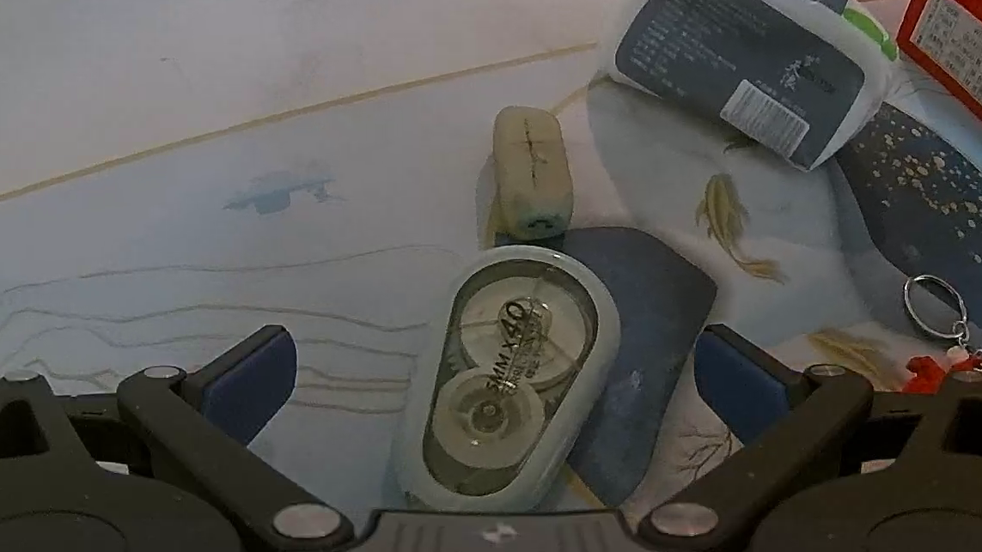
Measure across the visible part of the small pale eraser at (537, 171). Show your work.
Actual size ≈ 2.4 cm
Edges: (496, 175), (569, 169)
Size in pixels = √((569 − 496)² + (175 − 169)²) = 73 px
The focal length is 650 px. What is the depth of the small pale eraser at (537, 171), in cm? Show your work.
Depth = focal length × actual size / size in pixels = 650 × 2.4 / 73 = 21.4 cm
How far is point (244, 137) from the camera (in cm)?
22.8
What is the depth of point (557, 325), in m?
0.164
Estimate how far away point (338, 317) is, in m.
0.178
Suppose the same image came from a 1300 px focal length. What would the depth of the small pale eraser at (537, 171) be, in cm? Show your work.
Depth = focal length × actual size / size in pixels = 1300 × 2.4 / 73 = 42.7 cm
